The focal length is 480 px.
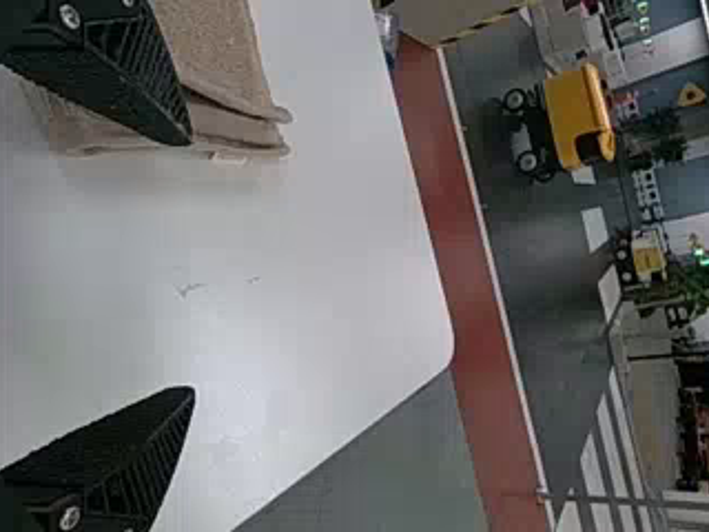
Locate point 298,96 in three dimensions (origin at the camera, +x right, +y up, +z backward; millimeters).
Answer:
(-47, 142, -404)

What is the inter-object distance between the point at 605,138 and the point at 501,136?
79.4cm

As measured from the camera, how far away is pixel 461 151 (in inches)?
121.70

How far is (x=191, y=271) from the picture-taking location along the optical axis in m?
0.289

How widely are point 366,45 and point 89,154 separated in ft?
1.157

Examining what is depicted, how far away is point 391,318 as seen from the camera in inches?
17.80

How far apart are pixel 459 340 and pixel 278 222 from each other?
2331 mm

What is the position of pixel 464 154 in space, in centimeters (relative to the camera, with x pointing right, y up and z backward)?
(72.1, 73.4, -311.0)

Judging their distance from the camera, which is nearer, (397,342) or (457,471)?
(397,342)

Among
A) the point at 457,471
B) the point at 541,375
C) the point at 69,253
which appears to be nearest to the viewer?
the point at 69,253

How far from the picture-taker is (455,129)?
10.064ft

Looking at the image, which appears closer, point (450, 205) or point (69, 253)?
point (69, 253)

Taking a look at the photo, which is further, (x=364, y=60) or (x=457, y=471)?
(x=457, y=471)

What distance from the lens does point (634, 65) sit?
1053.1 centimetres

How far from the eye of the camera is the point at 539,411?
3.276 metres

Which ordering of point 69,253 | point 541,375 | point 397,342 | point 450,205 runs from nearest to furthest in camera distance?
point 69,253 → point 397,342 → point 450,205 → point 541,375

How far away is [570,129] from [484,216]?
1.199 metres

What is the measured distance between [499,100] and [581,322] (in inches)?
93.73

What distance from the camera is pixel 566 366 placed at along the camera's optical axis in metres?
3.990

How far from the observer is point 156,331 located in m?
0.264

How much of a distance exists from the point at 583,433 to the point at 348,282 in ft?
14.298

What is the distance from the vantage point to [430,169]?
2.674 meters

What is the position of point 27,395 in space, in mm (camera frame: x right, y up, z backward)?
(-139, -55, -212)
